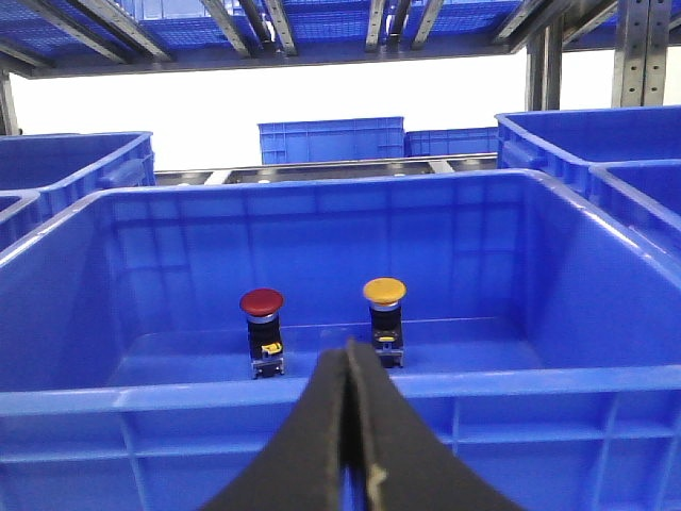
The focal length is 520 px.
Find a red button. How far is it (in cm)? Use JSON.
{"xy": [263, 303], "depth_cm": 46.2}
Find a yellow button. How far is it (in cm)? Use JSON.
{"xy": [383, 291], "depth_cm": 46.6}
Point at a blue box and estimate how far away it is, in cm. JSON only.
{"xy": [255, 398], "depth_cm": 21.0}
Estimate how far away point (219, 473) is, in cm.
22.9
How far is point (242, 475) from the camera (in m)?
0.07
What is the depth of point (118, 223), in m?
0.51
